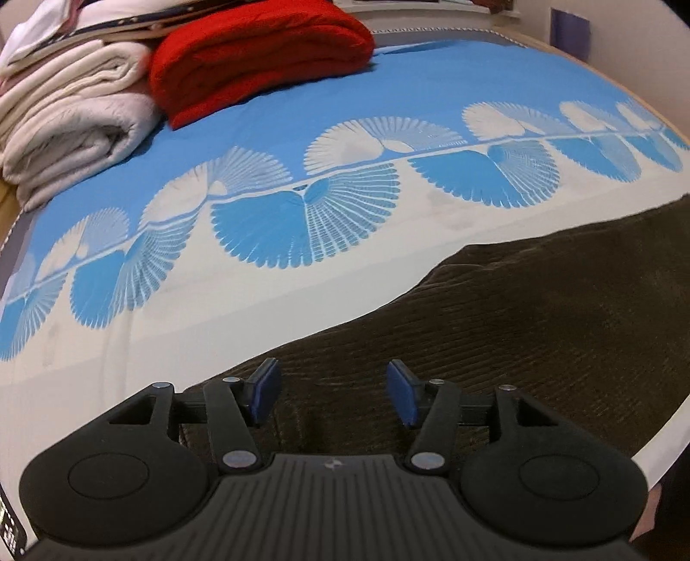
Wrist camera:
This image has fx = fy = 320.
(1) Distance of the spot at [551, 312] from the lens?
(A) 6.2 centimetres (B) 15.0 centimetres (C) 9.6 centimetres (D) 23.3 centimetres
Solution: (D) 23.3 centimetres
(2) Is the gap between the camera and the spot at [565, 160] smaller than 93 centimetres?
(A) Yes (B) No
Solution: (A) Yes
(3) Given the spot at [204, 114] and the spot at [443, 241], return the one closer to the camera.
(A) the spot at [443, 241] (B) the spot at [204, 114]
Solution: (A) the spot at [443, 241]
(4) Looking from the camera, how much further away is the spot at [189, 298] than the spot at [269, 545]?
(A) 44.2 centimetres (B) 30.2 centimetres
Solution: (B) 30.2 centimetres
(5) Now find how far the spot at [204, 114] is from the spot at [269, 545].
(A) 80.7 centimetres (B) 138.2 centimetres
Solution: (A) 80.7 centimetres
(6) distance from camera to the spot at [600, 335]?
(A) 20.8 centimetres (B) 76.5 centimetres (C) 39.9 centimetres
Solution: (A) 20.8 centimetres
